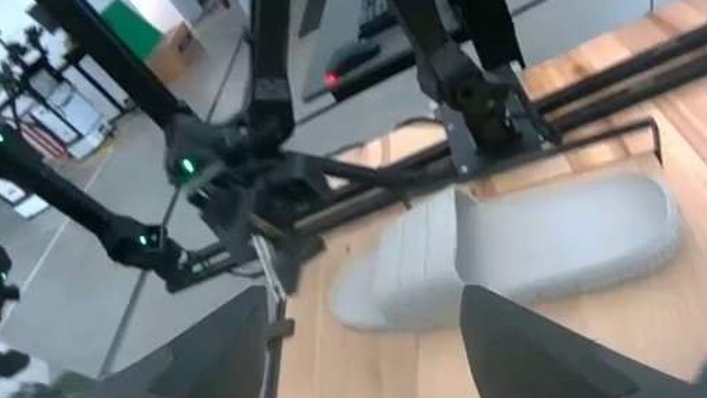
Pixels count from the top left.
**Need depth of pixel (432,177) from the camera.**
about 26.8 in

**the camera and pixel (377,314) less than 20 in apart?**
yes

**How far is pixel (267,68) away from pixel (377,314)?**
about 11.9 in

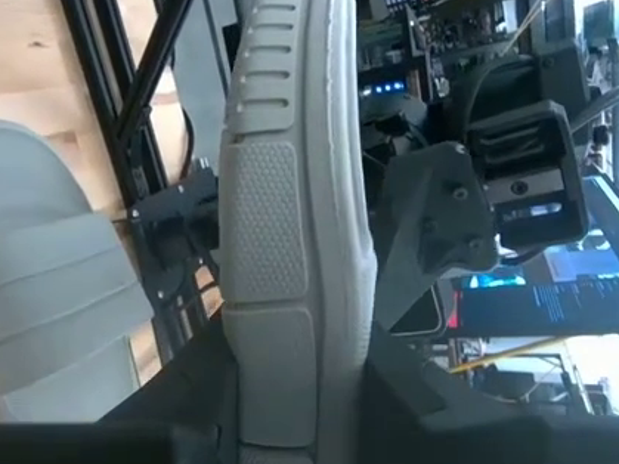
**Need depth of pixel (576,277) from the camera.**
about 34.0 in

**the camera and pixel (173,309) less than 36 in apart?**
yes

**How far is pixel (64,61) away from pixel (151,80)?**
about 3.8 in

